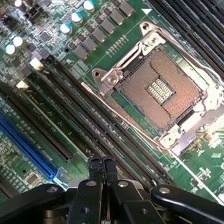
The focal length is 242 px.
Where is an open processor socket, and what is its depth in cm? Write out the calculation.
Pixel: (163, 91)
Opposite edges: (125, 56), (202, 126)
Apparent size = √((202 − 125)² + (126 − 56)²) = 104 px
True size ≈ 8.4 cm
Depth = focal length × true size / apparent size = 242 × 8.4 / 104 = 19.5 cm
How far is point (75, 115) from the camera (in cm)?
20.4
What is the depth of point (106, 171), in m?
0.134
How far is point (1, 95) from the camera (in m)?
0.201
